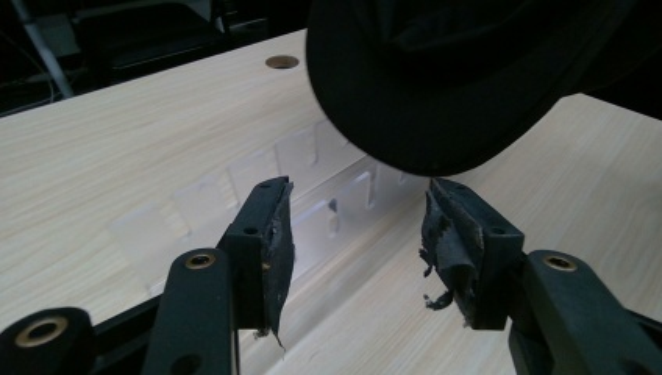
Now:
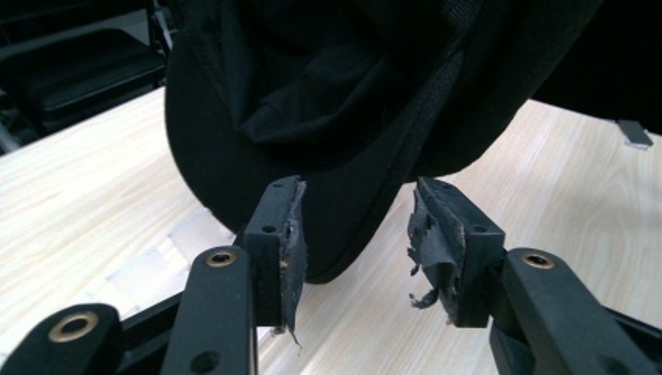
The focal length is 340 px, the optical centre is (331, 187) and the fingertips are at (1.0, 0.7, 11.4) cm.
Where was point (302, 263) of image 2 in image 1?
[447, 123]
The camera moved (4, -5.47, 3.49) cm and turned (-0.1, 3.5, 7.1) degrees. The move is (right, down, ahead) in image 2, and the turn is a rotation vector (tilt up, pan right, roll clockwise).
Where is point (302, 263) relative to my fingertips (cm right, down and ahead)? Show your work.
Same point in image 1: (447, 123)
Lens distortion: small
Without the rotation = (447, 123) rotated by (0.1, -3.5, -7.1) degrees = (416, 111)
Disparity in y = 111 − 263 = -152 px
Pixels from centre = 111 − 187 = -76 px
Depth = (focal length × move down − pixels from centre × move ahead) ÷ disparity = (340 × (-5.47) − (-76) × 3.49) ÷ (-152) = (-1859.8 − (-265.24)) ÷ (-152) = -1594.56 ÷ (-152) = 10.5 cm
Right of the camera = (x − centre x) × depth ÷ focal length = (302 − 331) × 10.5 ÷ 340 = -0.9 cm
Down from the camera = (y − centre y) × depth ÷ focal length = (263 − 187) × 10.5 ÷ 340 = 2.3 cm
Offset = (right, down, depth) − fingertips = (-0.9, 2.3, 10.5) − (1.0, 0.7, 11.4) = (-1.9, 1.6, -0.9) cm
Between the fingers? maybe
